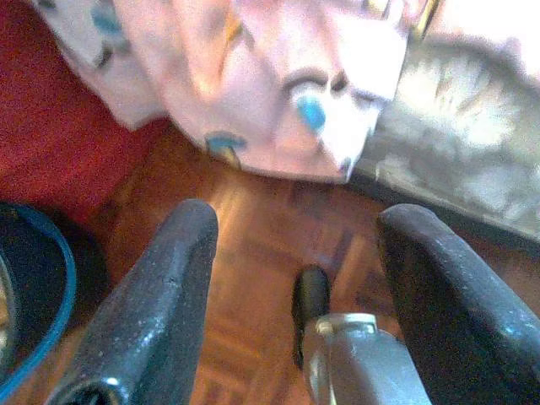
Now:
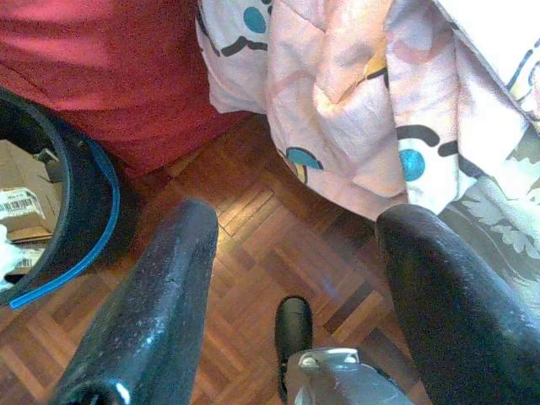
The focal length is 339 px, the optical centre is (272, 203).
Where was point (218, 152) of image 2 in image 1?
[158, 164]
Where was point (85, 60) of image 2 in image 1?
out of view
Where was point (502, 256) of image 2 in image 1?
[442, 163]
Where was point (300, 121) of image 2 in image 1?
[199, 106]
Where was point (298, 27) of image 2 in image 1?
[148, 11]
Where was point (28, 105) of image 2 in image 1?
out of view
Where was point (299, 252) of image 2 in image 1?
[272, 228]
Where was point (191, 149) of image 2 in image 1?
[128, 171]
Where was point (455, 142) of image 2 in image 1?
[342, 72]
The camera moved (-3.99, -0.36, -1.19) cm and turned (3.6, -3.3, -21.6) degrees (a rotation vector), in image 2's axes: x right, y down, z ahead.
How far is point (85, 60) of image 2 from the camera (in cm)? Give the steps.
Same point in image 1: out of view, so can't triangulate
Depth by eye: about 32.4 cm
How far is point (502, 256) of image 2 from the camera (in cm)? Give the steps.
Same point in image 1: (442, 163)
Lens distortion: small
Without the rotation = (442, 163) rotated by (-3.6, 3.3, 21.6) degrees = (466, 254)
Parallax in x = 466 - 502 = -36 px
Pixels from centre = 466 - 272 = 194 px
Depth = (focal length * move right - pixels from centre * move ahead) / parallax = (339 * (-3.99) - 194 * (-1.19)) / (-36) = (-1352.61 - (-230.86)) / (-36) = -1121.75 / (-36) = 31.2 cm
